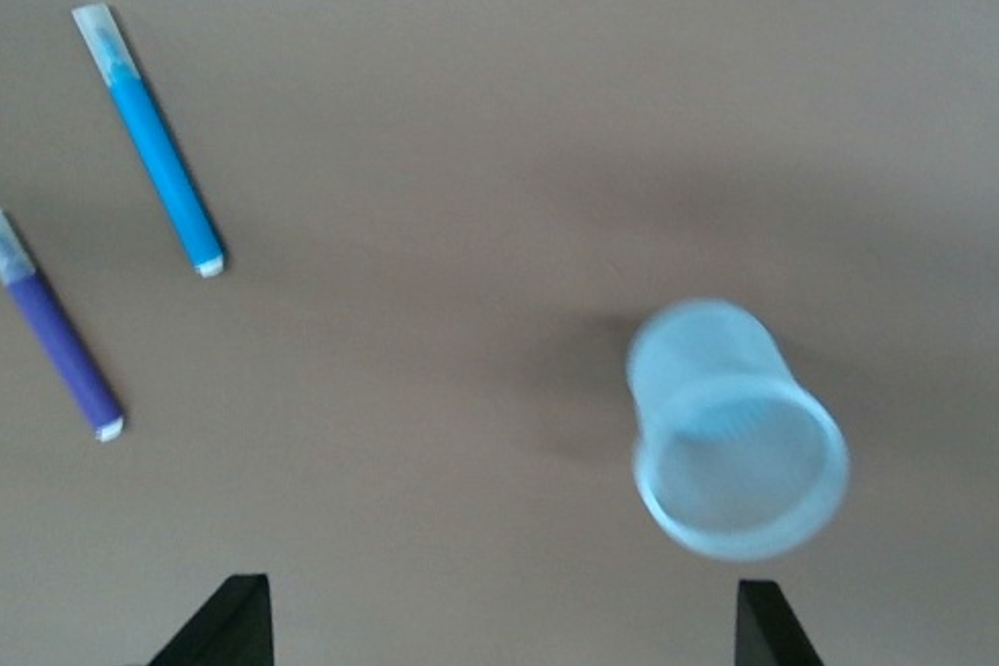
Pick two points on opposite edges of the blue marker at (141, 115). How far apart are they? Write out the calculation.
Real size ≈ 13.7 cm
Opposite edges: (88, 4), (218, 275)
Size in the image = √((218 - 88)² + (275 - 4)²) = 301 px
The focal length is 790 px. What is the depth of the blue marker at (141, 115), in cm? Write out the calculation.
Depth = focal length · real size / size in the image = 790 · 13.7 / 301 = 36.0 cm
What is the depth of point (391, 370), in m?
0.436
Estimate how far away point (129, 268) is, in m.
0.413
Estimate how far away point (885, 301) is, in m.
0.422
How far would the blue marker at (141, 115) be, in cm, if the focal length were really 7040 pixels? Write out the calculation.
Depth = focal length · real size / size in the image = 7040 · 13.7 / 301 = 320.4 cm
